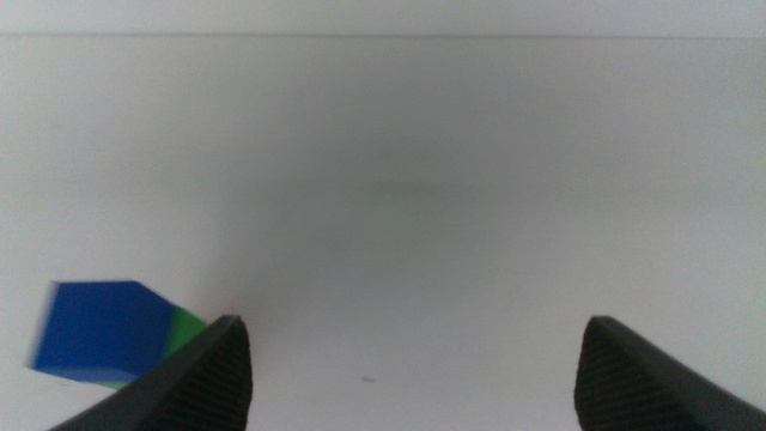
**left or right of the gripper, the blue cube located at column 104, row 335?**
left

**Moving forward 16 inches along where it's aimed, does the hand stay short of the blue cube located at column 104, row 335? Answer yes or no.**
no

